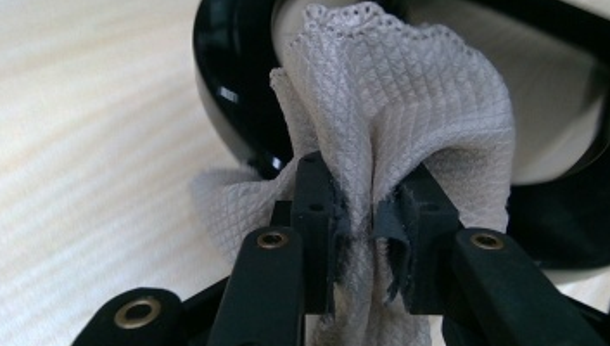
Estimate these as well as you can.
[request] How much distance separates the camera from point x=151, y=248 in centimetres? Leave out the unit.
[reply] 13.4
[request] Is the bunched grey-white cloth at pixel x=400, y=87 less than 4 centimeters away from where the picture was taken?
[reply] No
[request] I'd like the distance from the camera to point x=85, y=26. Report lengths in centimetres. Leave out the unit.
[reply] 19.6
